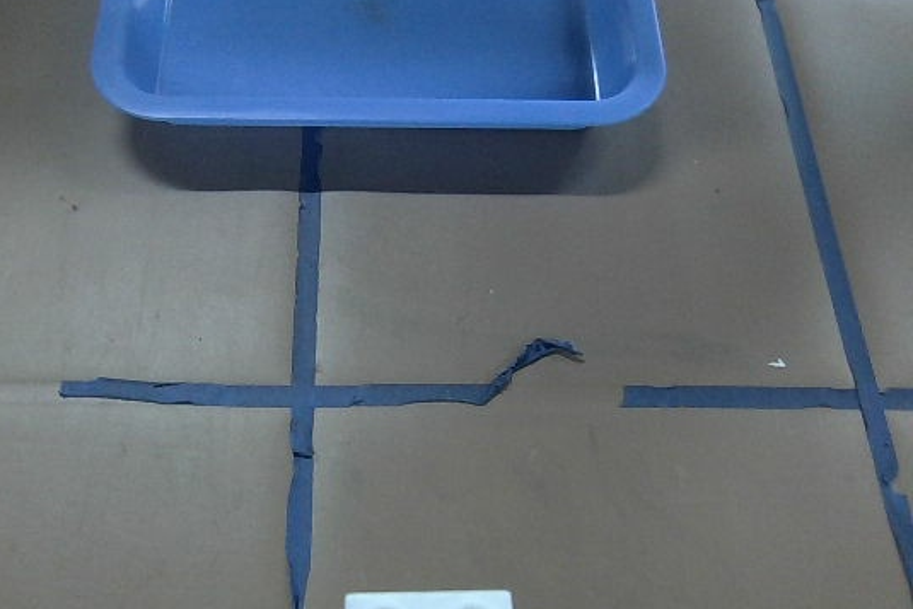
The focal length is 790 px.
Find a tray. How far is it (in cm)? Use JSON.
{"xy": [410, 62], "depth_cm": 40.5}
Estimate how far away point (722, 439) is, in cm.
32.8
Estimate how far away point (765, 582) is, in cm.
30.6
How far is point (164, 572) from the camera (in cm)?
30.8
